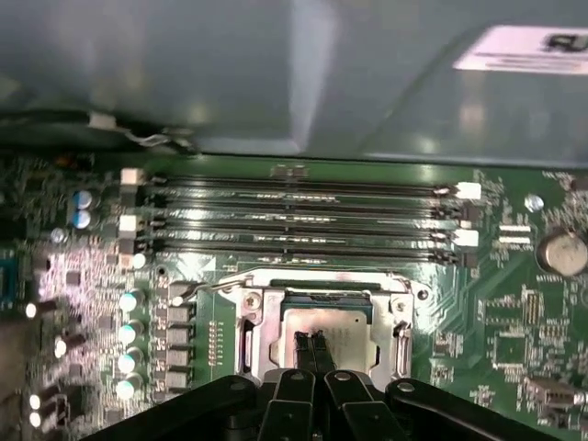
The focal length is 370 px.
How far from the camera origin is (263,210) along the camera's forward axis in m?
0.176

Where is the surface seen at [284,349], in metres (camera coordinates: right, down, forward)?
(-0.004, 0.057, 0.171)

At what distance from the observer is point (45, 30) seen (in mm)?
76

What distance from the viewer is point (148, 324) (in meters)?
0.178

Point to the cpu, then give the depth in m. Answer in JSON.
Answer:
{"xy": [334, 322], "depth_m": 0.170}

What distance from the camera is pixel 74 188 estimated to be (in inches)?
6.98

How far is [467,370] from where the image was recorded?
0.180 metres

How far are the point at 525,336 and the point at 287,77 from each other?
173 mm

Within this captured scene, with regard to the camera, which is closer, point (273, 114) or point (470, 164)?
point (273, 114)

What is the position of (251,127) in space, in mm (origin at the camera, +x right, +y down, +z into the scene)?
(-17, -41, 147)

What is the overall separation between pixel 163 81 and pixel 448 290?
0.155 m

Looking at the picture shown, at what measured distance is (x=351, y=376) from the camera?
0.387 feet

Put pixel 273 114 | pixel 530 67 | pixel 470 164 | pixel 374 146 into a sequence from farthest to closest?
pixel 470 164, pixel 374 146, pixel 273 114, pixel 530 67

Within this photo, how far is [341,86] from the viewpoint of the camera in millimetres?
86

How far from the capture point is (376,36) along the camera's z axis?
0.206 feet

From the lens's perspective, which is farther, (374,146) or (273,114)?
(374,146)

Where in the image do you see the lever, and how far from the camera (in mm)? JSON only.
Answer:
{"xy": [203, 288], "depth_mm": 178}

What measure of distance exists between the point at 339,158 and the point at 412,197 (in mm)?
39

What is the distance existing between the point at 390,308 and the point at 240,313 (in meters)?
0.071
